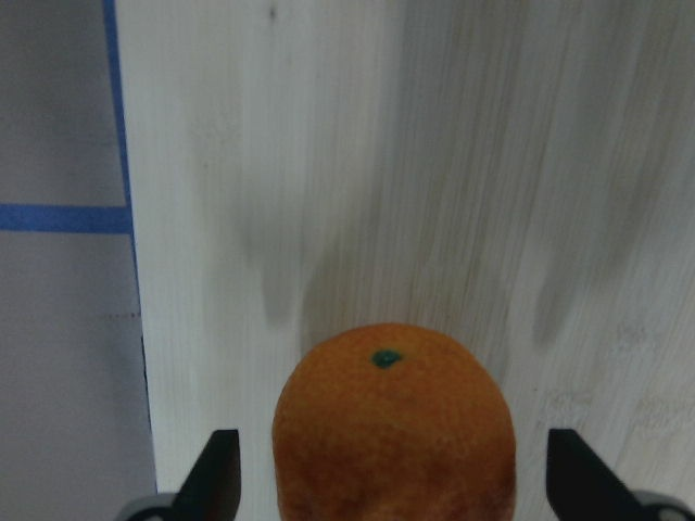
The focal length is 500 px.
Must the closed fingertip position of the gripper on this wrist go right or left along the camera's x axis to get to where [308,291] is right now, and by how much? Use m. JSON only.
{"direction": "left", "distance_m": 0.027}

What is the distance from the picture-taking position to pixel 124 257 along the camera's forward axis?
0.180 m

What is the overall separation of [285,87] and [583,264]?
11.4 cm

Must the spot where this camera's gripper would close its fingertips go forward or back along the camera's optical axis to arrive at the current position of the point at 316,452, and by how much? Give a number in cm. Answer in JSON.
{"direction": "back", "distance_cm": 3.4}

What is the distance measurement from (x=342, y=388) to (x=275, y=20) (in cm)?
10.3

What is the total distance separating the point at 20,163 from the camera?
166mm

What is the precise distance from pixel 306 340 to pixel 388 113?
8.2 cm

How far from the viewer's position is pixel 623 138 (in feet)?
0.510

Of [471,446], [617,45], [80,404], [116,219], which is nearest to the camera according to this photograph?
[471,446]

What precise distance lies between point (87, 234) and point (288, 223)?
7.3 cm

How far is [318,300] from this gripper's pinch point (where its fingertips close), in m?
0.052

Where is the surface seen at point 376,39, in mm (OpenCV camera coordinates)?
(7, -63, 143)

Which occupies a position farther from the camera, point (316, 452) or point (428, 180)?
point (428, 180)

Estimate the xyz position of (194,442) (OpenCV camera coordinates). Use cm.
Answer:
(-6.1, 7.0, 19.6)

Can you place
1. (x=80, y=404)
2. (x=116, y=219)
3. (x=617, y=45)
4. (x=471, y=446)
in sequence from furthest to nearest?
(x=80, y=404) → (x=116, y=219) → (x=617, y=45) → (x=471, y=446)

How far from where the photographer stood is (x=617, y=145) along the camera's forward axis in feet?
0.512

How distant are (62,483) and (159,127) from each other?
169 millimetres

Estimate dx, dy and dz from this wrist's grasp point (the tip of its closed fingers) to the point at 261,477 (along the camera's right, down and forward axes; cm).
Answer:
(-4.9, 2.9, 4.3)

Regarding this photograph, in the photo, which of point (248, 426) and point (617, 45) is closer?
point (617, 45)

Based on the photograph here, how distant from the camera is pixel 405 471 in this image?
11.9 centimetres

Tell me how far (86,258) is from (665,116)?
197 mm

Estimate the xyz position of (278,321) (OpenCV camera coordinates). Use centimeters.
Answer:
(-2.5, 2.1, 17.6)

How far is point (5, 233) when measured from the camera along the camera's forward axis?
176 mm

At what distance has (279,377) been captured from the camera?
18.5 cm

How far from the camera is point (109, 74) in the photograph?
0.156 meters

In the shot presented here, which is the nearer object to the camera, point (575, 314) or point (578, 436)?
point (578, 436)

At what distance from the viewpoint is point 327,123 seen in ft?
0.495
